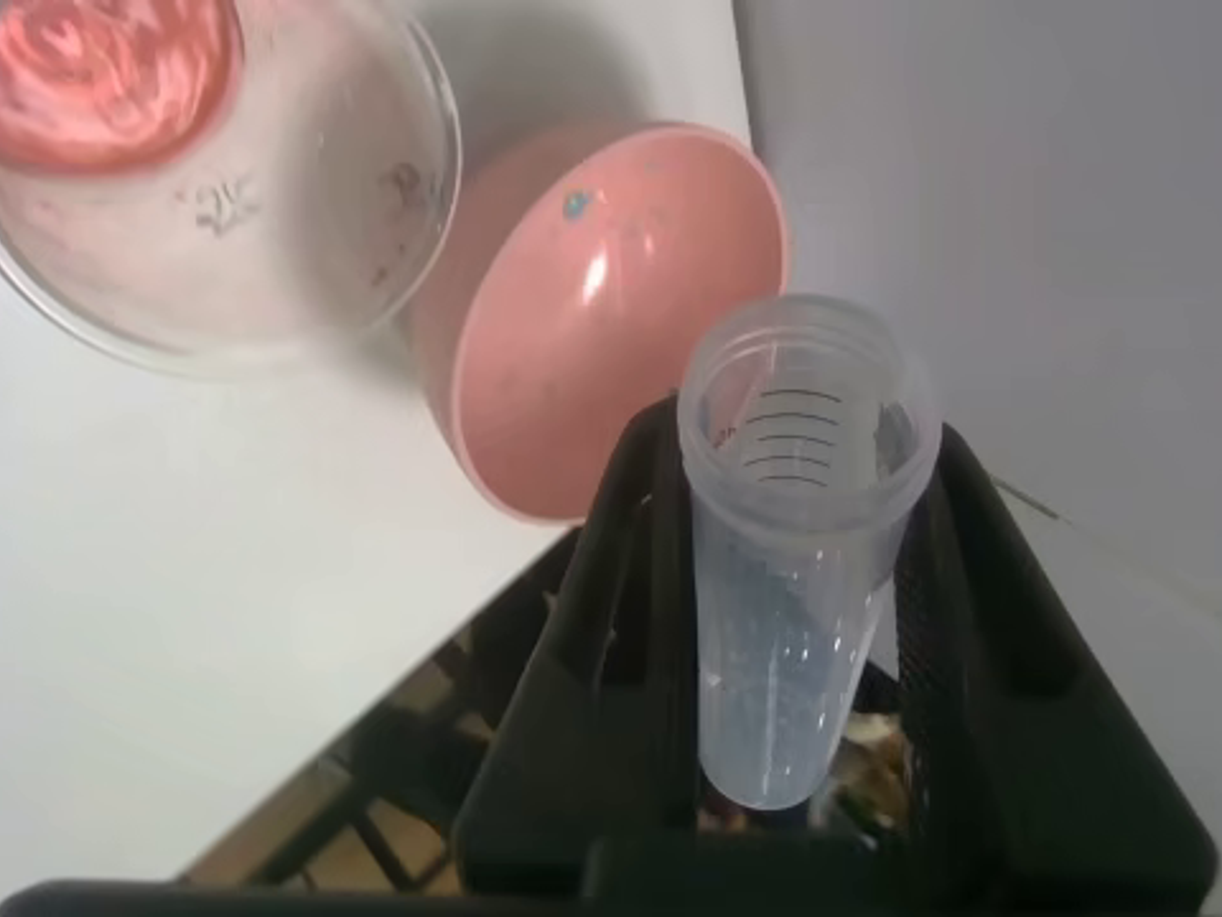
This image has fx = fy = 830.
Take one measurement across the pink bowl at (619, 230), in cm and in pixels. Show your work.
Physical size ≈ 12.7 cm
Opposite edges: (448, 440), (716, 133)
Size in pixels = √((716 - 448)² + (440 - 133)²) = 408 px
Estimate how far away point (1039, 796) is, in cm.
6.9
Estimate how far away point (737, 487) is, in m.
0.102
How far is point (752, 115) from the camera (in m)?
0.374
